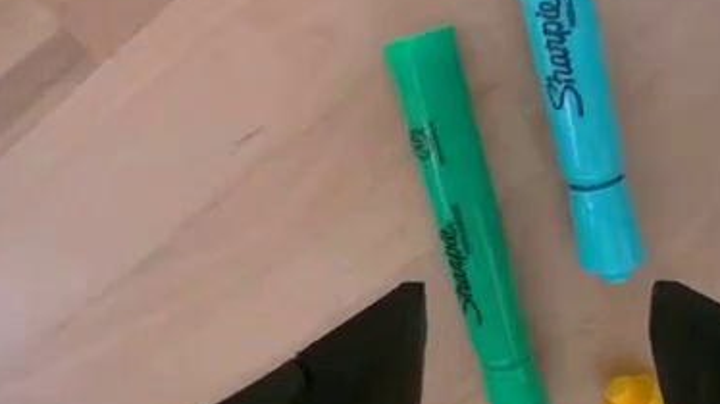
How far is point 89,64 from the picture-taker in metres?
0.183

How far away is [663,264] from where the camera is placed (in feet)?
0.565

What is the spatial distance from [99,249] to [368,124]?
8.9 centimetres

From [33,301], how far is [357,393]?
0.548ft

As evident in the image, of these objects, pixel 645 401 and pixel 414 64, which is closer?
pixel 414 64

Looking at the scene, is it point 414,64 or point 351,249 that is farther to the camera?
point 351,249

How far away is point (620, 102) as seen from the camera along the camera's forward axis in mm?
163

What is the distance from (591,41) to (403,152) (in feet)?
0.195

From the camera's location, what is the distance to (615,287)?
0.177 metres

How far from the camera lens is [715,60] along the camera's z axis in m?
0.156

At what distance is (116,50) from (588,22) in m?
0.125

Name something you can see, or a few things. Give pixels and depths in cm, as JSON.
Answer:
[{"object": "green marker", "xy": [466, 281], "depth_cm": 17.3}, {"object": "teal marker", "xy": [563, 60], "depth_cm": 14.6}]

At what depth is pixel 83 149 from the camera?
190mm

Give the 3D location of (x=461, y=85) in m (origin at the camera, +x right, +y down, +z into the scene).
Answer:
(0.027, -0.031, 0.162)

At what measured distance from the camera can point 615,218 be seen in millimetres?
157

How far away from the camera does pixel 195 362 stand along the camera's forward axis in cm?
20.3

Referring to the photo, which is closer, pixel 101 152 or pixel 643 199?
pixel 643 199

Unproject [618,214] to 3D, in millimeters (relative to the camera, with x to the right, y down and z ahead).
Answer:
(69, 3, 157)
